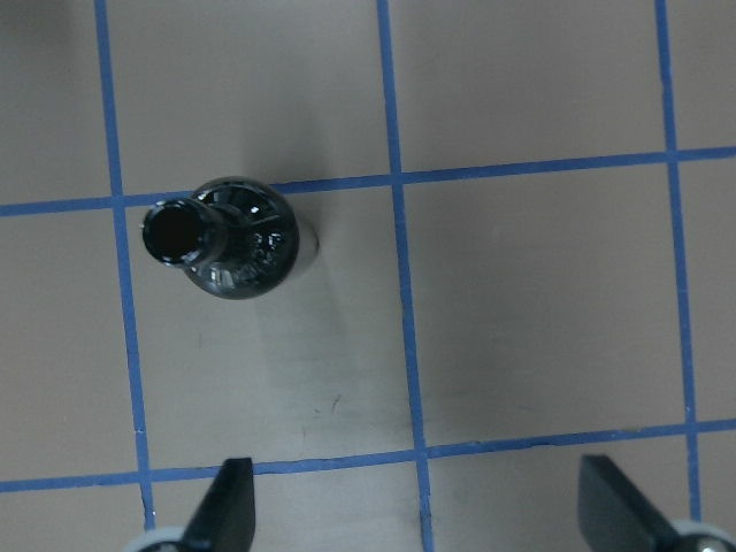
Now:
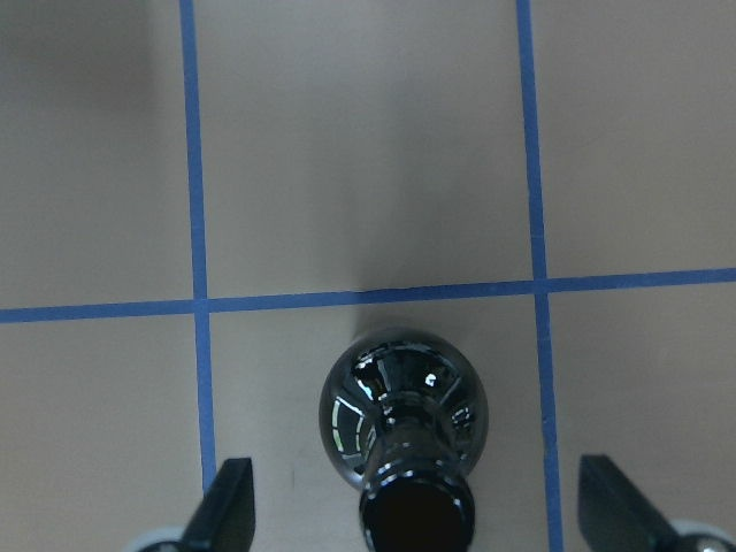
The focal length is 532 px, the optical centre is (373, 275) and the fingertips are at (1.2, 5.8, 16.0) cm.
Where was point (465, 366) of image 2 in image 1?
[286, 211]
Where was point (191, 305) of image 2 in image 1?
[109, 201]
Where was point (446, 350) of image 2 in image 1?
[276, 198]
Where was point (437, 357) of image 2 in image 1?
[266, 198]
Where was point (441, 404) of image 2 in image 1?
[254, 223]
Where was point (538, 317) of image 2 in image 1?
[395, 204]
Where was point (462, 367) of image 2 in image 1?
[284, 211]
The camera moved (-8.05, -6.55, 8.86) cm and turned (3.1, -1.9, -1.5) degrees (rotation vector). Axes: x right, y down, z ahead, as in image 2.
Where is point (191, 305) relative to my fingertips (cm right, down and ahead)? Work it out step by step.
Match in image 1: (109, 201)
Lens distortion: small
Without the rotation = (109, 201) rotated by (-3.1, 1.9, 1.5) degrees = (134, 225)
Parallax in y = 225 − 305 = -80 px
Pixels from centre = 225 − 275 = -50 px
Depth = (focal length × move down − pixels from centre × move ahead) / parallax = (532 × (-6.55) − (-50) × 8.86) / (-80) = (-3484.6 − (-443)) / (-80) = -3041.6 / (-80) = 38.0 cm
Right of the camera = (x − centre x) × depth / focal length = (191 − 373) × 38.0 / 532 = -13.0 cm
Down from the camera = (y − centre y) × depth / focal length = (305 − 275) × 38.0 / 532 = 2.1 cm
Offset = (right, down, depth) − fingertips = (-13.0, 2.1, 38.0) − (1.2, 5.8, 16.0) = (-14.2, -3.7, 22.0) cm
Would the fingertips close on that exact spot? no
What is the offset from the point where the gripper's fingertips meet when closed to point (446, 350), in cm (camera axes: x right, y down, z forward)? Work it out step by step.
Match in image 1: (276, 198)
Lens distortion: small
Without the rotation = (276, 198) rotated by (-3.1, 1.9, 1.5) degrees = (296, 225)
Parallax in x = 296 − 446 = -150 px
Pixels from centre = 296 − 373 = -77 px
Depth = (focal length × move right − pixels from centre × move ahead) / parallax = (532 × (-8.05) − (-77) × 8.86) / (-150) = (-4282.6 − (-682.22)) / (-150) = -3600.38 / (-150) = 24.0 cm
Right of the camera = (x − centre x) × depth / focal length = (446 − 373) × 24.0 / 532 = 3.3 cm
Down from the camera = (y − centre y) × depth / focal length = (350 − 275) × 24.0 / 532 = 3.4 cm
Offset = (right, down, depth) − fingertips = (3.3, 3.4, 24.0) − (1.2, 5.8, 16.0) = (2.1, -2.4, 8.0) cm
Would the fingertips close on that exact spot? no
